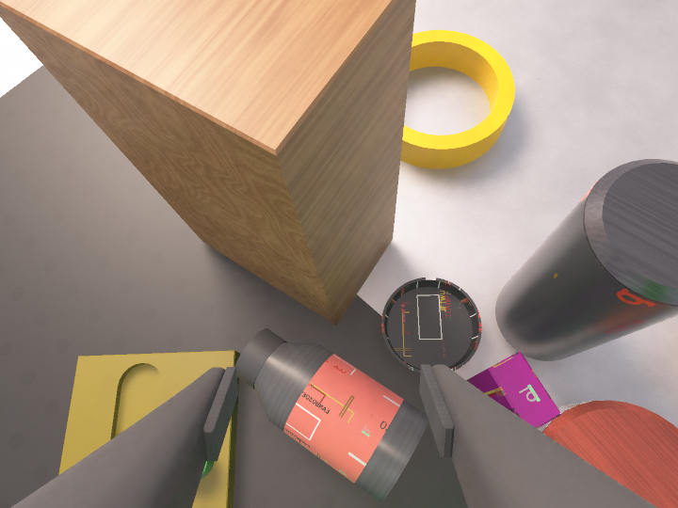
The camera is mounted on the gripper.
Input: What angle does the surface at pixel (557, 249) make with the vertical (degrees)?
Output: 0°.
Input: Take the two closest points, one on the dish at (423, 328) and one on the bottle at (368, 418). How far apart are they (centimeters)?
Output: 1.8cm.
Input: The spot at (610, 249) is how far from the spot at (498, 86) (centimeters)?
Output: 19.1cm.
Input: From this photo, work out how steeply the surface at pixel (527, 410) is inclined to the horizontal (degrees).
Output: 0°.
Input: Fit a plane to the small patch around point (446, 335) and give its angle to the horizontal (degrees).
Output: 0°.
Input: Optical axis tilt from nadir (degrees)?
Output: 21°.
